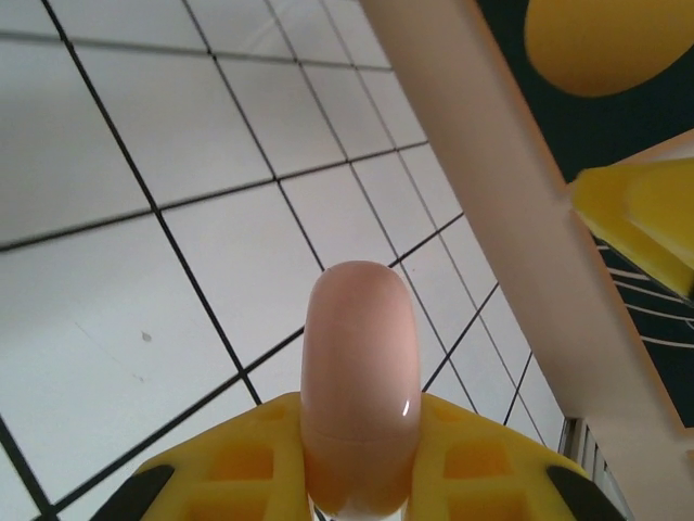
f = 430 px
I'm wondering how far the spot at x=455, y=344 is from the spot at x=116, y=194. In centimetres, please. 32.0 cm
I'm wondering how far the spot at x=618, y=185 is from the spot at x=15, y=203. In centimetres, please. 24.3 cm
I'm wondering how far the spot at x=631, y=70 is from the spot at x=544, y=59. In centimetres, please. 9.2 cm
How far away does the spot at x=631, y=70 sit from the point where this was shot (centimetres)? 46.7 cm
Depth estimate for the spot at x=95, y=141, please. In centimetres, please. 21.8 cm
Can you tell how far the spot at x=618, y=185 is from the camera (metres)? 0.155 m
